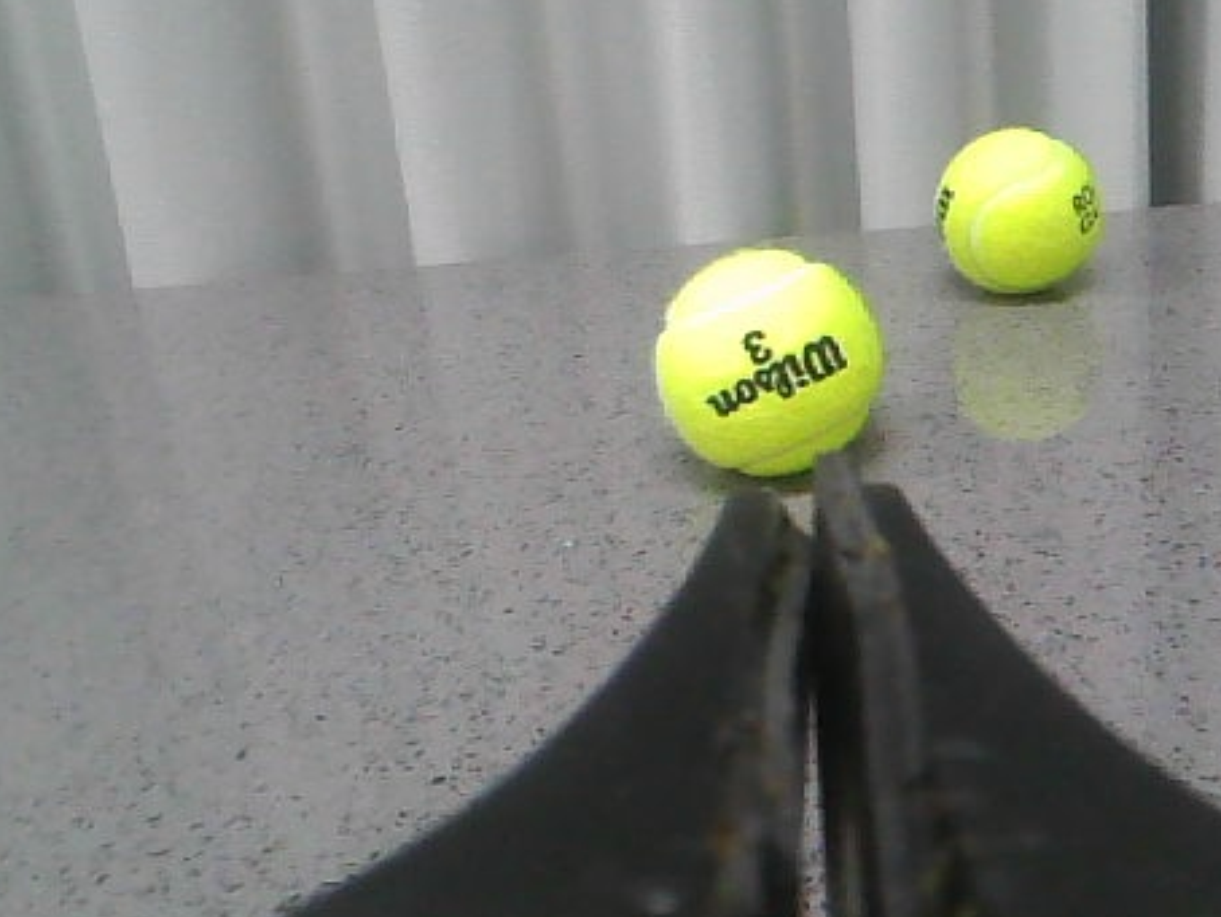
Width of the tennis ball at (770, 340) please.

2.6 inches.

